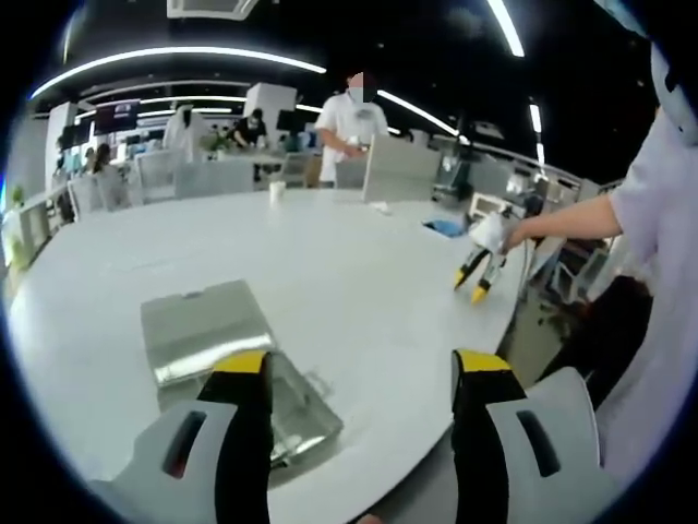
Depth-wise, of the spot at pixel (443, 285) and the spot at pixel (514, 281), the nearer is the spot at pixel (443, 285).
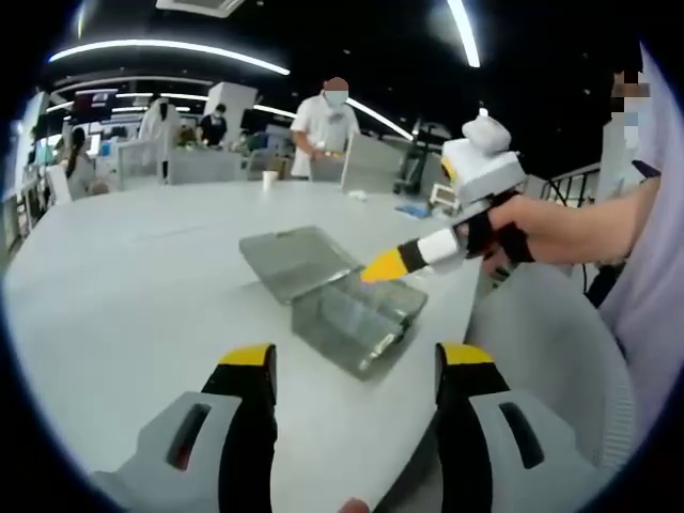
Depth-wise, of the spot at pixel (254, 293) and the spot at pixel (220, 109), the nearer is the spot at pixel (254, 293).
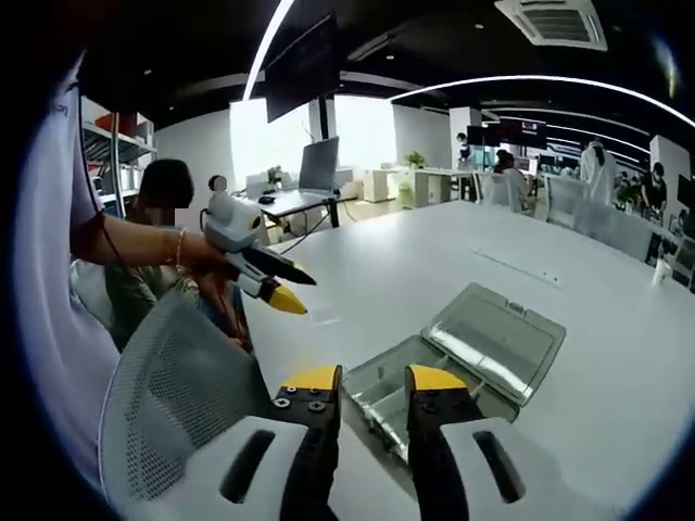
Depth-wise, of the spot at pixel (333, 315) and the spot at pixel (481, 306), the nearer is the spot at pixel (481, 306).
